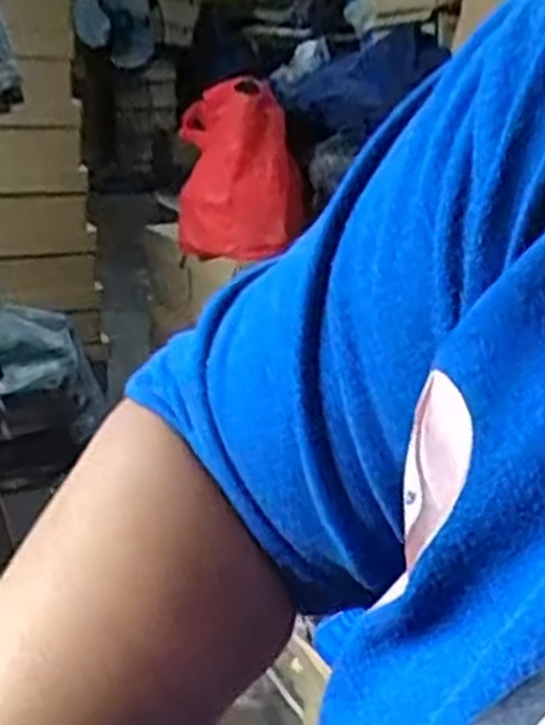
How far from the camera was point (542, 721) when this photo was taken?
0.491 feet

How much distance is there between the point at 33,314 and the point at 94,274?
30.0 centimetres

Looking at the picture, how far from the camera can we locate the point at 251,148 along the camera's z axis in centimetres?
108.1

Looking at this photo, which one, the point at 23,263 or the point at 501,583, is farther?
the point at 23,263

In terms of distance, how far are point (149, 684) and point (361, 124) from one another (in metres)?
1.01

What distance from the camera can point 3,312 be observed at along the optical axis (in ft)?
5.54

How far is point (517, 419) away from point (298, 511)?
10.0 centimetres

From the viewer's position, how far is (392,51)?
1.22 meters

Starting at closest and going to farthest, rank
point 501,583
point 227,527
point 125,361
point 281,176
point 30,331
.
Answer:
point 501,583 → point 227,527 → point 281,176 → point 30,331 → point 125,361

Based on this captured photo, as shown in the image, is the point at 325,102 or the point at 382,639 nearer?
the point at 382,639

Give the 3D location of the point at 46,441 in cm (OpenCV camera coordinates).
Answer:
(-39.2, 13.9, 162.1)

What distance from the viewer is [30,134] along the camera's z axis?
180.4cm

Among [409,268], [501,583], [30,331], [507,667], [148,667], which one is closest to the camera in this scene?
[507,667]

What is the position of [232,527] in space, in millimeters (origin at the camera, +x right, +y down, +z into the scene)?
(-13, 51, 287)

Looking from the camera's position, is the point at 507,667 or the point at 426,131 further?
the point at 426,131

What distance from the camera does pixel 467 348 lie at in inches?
7.65

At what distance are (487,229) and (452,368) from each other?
3.3 centimetres

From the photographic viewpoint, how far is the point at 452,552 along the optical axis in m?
0.18

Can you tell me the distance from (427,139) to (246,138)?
0.86m

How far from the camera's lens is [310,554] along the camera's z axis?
0.28m

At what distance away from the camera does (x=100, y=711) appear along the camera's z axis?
9.45 inches

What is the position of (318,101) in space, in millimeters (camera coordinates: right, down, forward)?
(55, -306, 1165)

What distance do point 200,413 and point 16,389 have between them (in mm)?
1421
